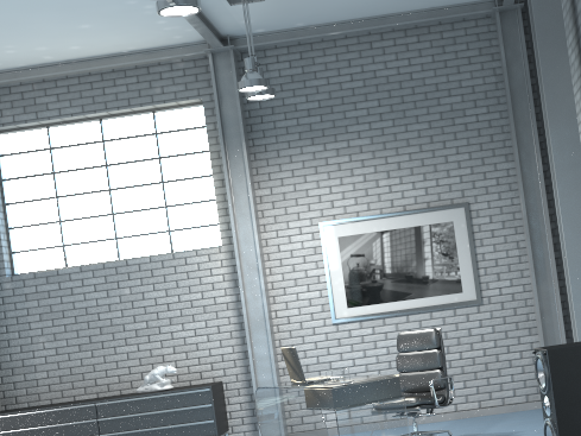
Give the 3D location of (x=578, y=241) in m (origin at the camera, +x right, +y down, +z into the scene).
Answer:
(1.97, 0.16, 7.08)

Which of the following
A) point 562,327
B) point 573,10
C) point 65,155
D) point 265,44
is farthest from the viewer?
point 65,155

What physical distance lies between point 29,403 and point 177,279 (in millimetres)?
1946

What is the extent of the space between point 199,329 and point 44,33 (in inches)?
123

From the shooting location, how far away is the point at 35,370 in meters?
10.8

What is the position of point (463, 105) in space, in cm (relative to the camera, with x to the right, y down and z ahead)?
(171, -111, 1037)

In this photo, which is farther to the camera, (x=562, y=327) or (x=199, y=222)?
(x=199, y=222)

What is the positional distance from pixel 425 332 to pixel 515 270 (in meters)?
1.87

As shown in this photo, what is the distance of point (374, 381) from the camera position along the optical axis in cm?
747

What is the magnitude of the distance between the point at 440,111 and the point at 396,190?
0.90 meters

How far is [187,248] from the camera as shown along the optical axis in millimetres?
10876

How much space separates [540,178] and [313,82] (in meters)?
2.44

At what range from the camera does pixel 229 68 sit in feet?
34.5

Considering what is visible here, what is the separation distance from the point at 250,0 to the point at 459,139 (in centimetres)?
254

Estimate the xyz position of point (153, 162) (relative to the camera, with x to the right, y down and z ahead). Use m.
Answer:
(-1.37, -0.56, 10.99)

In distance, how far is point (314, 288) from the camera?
412 inches

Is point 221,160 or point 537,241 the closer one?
point 537,241

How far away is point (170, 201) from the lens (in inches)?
431

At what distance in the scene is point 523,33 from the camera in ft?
32.9

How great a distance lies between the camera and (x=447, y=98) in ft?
34.1

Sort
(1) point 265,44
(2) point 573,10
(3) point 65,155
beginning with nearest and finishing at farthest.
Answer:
1. (2) point 573,10
2. (1) point 265,44
3. (3) point 65,155

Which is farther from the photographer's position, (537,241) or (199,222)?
(199,222)

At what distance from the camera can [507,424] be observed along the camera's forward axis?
926cm
